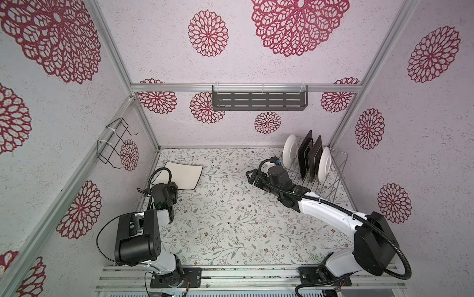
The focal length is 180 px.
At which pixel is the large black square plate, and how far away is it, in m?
(306, 145), 0.980 m
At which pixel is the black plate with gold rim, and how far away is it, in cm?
(314, 156), 93.2 cm
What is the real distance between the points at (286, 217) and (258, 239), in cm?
18.4
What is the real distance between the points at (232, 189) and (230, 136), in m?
0.376
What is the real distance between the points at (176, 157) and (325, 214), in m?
0.931
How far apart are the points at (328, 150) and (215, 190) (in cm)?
66.6
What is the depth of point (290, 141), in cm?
103.1
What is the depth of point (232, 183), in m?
1.060
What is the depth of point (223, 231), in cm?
88.5
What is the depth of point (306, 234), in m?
0.879
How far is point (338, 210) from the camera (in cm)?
50.8
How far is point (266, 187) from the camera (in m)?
0.722
